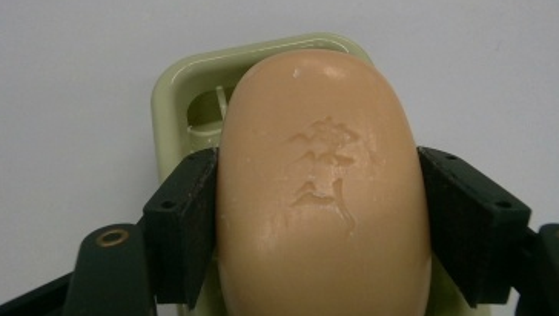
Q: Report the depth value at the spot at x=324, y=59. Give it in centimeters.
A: 9.3 cm
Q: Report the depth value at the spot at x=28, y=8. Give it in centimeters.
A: 18.2 cm
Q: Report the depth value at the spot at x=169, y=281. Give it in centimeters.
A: 7.0 cm
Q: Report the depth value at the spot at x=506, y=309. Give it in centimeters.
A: 10.3 cm
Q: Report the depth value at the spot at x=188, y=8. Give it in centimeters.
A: 18.4 cm
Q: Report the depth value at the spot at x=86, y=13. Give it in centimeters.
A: 18.1 cm
